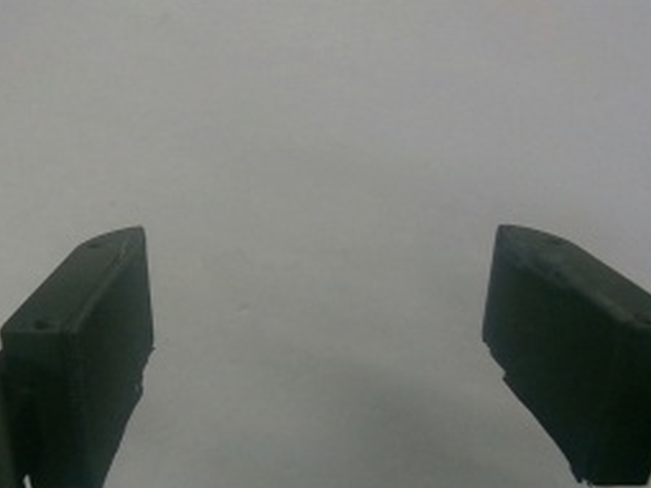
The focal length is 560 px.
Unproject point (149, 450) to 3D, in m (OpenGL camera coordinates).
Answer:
(-0.041, -0.049, -0.125)

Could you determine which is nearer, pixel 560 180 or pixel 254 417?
pixel 254 417

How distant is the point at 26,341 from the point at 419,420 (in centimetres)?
10.0

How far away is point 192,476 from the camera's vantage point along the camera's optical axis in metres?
0.12

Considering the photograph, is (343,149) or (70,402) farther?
(343,149)

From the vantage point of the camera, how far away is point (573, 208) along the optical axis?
0.17 metres

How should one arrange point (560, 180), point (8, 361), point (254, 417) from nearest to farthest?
point (8, 361) → point (254, 417) → point (560, 180)

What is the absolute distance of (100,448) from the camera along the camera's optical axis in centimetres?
6.4

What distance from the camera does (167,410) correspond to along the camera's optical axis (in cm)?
13.1

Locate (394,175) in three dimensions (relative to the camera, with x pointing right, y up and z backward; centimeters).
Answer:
(2.1, 2.2, -17.8)

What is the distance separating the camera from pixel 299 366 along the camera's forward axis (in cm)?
14.1

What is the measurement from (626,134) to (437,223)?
0.08m

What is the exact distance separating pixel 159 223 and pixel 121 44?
0.278ft

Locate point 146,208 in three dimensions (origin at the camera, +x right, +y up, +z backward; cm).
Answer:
(-5.4, 1.1, -16.5)

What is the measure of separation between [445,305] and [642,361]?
88 mm

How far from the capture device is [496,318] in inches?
3.76

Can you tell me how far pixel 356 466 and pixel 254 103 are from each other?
123mm

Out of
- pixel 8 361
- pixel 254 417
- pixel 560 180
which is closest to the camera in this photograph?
pixel 8 361

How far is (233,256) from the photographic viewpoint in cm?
15.7

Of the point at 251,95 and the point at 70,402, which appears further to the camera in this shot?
the point at 251,95

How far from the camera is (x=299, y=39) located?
0.21 m

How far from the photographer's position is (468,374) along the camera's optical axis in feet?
0.47

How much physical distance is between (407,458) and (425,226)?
0.224 ft
